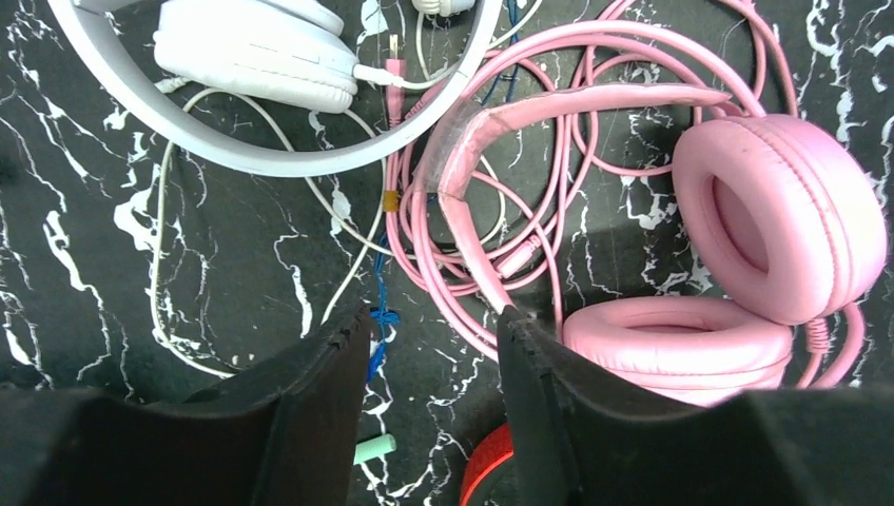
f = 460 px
If this image had been mistakenly mirrored left-to-right, on which side of the pink headphones at (783,221) would the white headphones at (280,58) appear, right or left?
(a) right (b) left
Answer: (a) right
Going by the picture, should the pink headphones at (783,221) be shifted left or right to make it more off-centre?
(a) right (b) left
Answer: (a) right
If the screen darkens row by row starting at the top, which of the white headphones at (280,58) or the pink headphones at (783,221) goes dark first?
(a) the white headphones (b) the pink headphones
Answer: (a) the white headphones
Which direction, right or left, do you sweep the white headphones at (280,58) to get it closer to the gripper, as the camera sees it?
(a) left (b) right
Answer: (b) right
